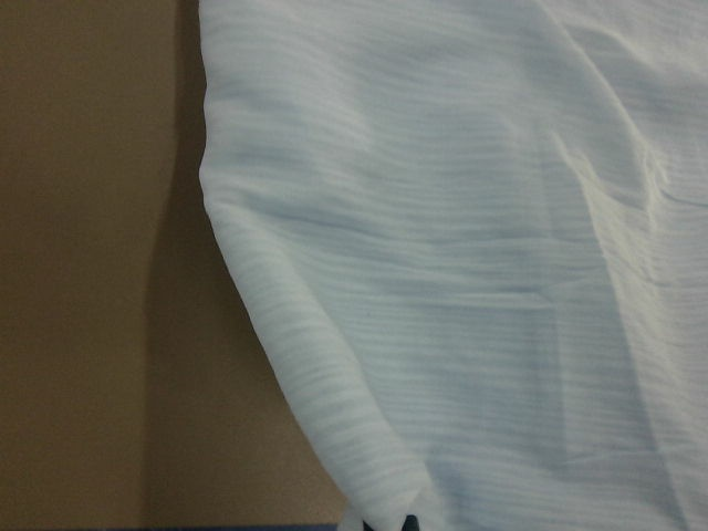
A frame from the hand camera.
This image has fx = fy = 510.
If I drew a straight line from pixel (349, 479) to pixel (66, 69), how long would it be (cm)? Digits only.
20.8

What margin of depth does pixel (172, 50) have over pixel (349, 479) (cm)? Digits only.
5.6

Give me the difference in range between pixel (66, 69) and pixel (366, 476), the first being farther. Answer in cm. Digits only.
4.3

